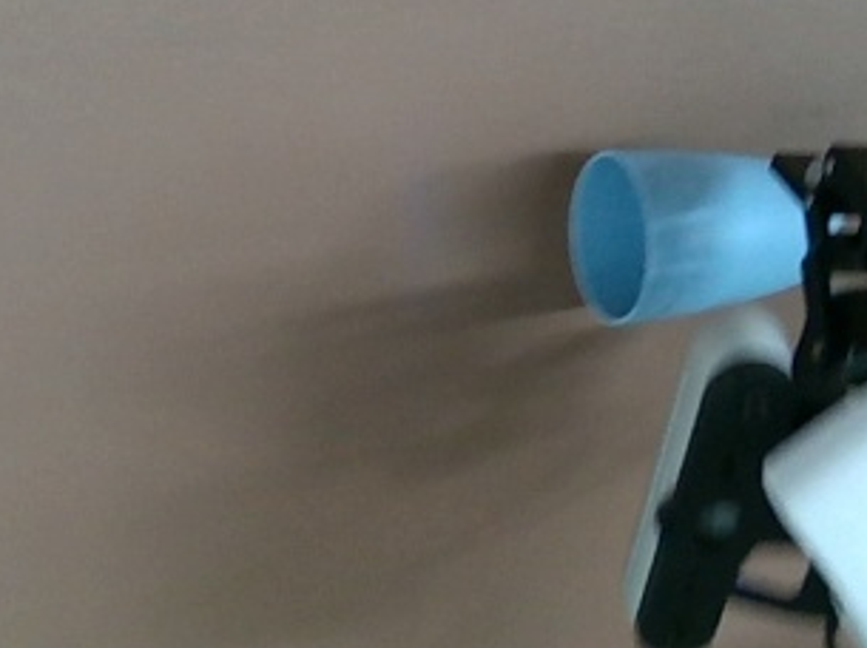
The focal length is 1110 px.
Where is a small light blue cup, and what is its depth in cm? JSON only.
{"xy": [675, 228], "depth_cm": 47.6}
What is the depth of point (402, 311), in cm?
53.8
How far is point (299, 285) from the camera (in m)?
0.523
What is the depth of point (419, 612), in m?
0.605
